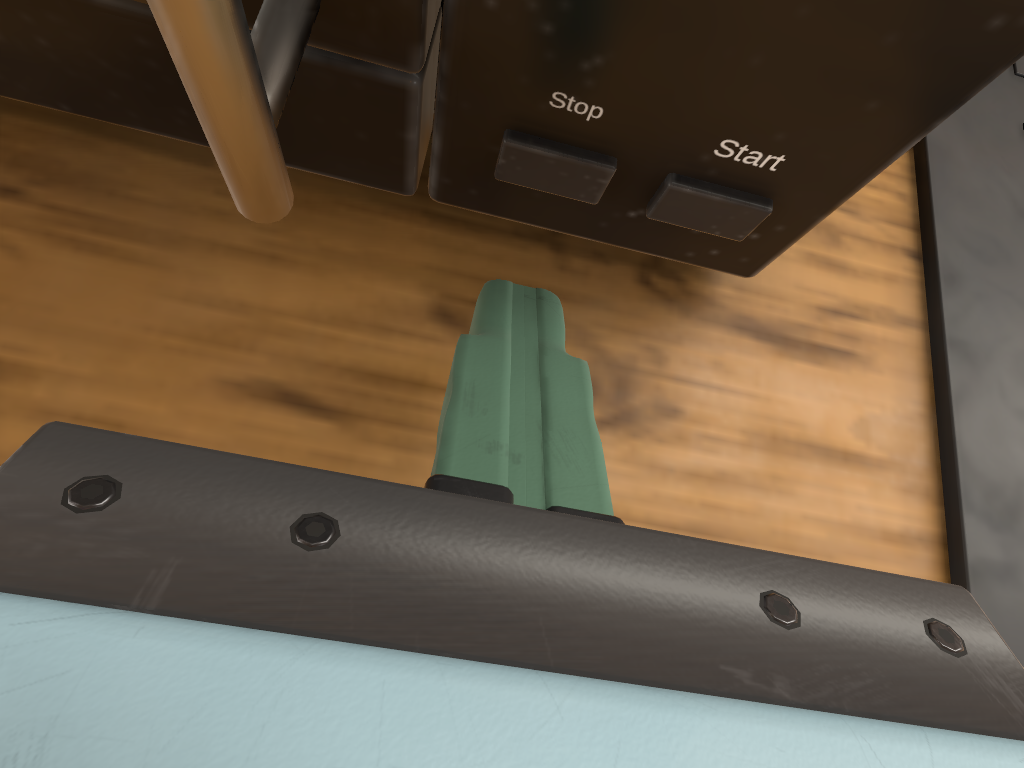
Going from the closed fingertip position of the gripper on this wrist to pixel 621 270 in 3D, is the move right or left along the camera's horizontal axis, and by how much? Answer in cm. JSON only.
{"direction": "right", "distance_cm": 3.8}

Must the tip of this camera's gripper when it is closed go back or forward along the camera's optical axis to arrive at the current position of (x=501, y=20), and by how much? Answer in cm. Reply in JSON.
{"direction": "back", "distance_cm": 3.1}

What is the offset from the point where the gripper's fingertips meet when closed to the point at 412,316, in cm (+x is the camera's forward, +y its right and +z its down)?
(3.5, -3.2, -0.5)

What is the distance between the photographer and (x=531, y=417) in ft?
0.340

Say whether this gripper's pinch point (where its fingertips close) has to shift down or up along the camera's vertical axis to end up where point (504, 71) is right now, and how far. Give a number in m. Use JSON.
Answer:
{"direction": "up", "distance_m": 0.053}

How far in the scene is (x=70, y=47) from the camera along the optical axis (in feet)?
0.477

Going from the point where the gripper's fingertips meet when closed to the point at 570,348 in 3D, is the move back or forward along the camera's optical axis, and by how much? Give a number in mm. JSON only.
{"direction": "forward", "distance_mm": 42}

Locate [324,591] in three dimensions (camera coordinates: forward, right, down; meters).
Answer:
(0.054, -0.017, 0.019)

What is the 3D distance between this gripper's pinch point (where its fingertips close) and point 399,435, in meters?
0.052

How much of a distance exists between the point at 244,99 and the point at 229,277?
0.318 ft

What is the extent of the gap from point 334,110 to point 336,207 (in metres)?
0.045

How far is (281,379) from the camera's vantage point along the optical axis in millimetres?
174

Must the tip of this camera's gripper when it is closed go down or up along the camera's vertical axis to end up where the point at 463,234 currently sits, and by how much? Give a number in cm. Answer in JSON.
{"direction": "up", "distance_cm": 3.4}

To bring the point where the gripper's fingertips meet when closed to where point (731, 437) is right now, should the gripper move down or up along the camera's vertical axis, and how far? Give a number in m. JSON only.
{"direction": "down", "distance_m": 0.035}

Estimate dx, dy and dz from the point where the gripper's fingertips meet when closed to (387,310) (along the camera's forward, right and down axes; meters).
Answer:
(0.034, -0.040, -0.006)

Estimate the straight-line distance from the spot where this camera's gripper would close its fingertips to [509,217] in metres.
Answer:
0.047

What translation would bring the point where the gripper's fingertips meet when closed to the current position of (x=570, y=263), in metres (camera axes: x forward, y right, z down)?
(0.052, 0.020, -0.025)

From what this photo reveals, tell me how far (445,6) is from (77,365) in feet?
0.447

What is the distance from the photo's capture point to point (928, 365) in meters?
0.219

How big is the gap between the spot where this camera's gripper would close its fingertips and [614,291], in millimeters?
64
